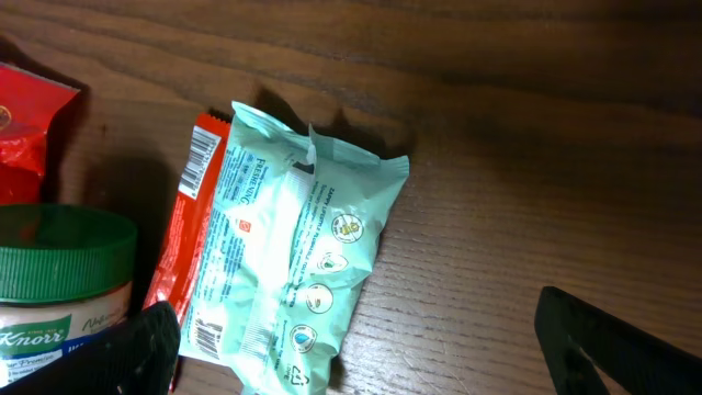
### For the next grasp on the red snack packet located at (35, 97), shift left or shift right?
left

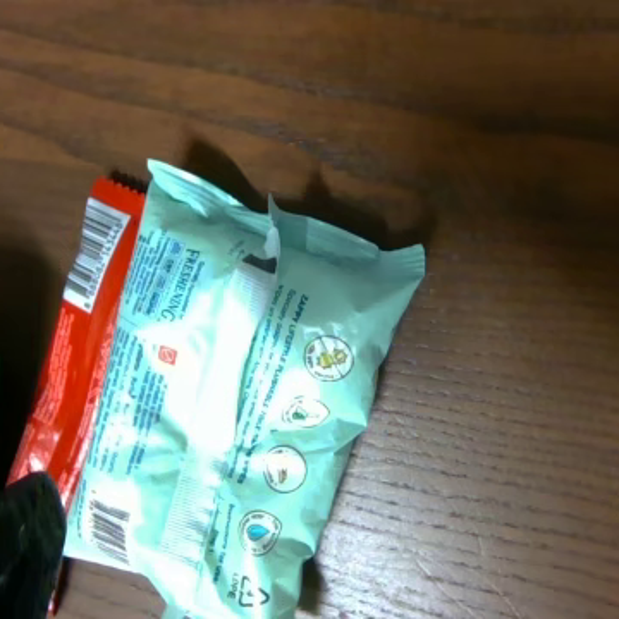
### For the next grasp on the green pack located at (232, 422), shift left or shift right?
left

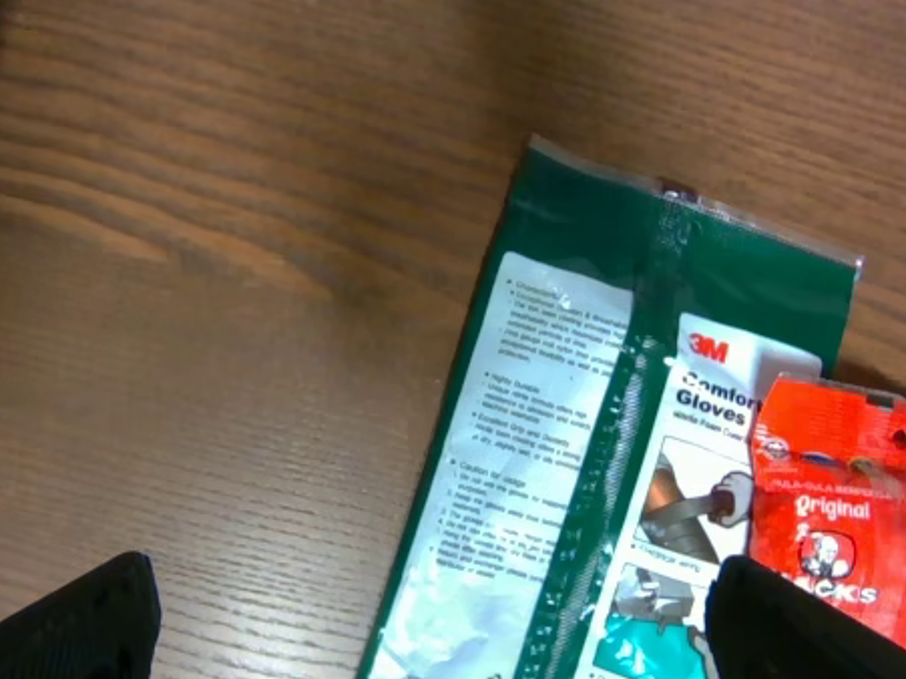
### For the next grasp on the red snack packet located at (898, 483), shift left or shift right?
right

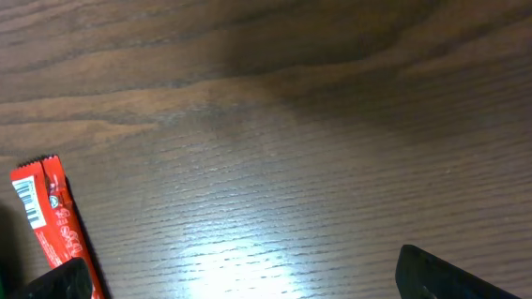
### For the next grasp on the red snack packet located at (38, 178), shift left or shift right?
left

